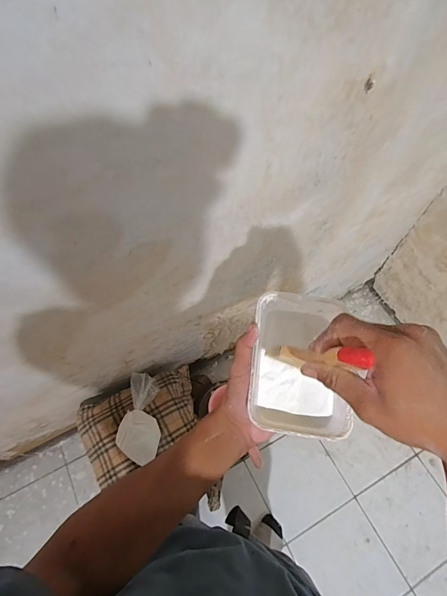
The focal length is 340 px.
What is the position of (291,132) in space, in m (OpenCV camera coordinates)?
(0.115, -0.279, 0.575)

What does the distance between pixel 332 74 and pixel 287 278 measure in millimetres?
606

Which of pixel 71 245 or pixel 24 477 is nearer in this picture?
pixel 71 245

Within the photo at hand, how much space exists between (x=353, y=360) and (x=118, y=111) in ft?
1.246

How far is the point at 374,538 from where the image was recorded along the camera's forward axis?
46.76 inches

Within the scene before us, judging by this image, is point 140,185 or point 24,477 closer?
point 140,185

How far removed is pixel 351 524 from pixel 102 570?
3.934 feet

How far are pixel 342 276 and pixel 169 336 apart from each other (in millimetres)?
728

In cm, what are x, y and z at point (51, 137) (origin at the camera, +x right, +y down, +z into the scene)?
(-19.7, -18.3, 39.0)

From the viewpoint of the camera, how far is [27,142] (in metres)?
0.380

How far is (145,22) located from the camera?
35.0 centimetres

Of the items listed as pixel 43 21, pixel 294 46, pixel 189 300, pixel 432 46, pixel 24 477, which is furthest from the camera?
pixel 24 477

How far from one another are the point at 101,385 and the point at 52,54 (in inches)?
35.60

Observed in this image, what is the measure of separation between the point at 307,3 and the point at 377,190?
563mm

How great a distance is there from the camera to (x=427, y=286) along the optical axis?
4.207 feet

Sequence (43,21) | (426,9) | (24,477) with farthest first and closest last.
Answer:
(24,477), (426,9), (43,21)

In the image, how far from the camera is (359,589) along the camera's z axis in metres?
1.140

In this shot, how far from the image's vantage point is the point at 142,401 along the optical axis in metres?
0.979

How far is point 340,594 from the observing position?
1138mm

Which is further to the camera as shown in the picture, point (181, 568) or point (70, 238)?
point (70, 238)

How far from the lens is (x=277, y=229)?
80.9 centimetres

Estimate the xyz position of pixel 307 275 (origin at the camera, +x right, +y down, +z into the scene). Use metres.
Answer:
(0.278, -0.075, 1.122)

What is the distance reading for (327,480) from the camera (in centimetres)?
126.6
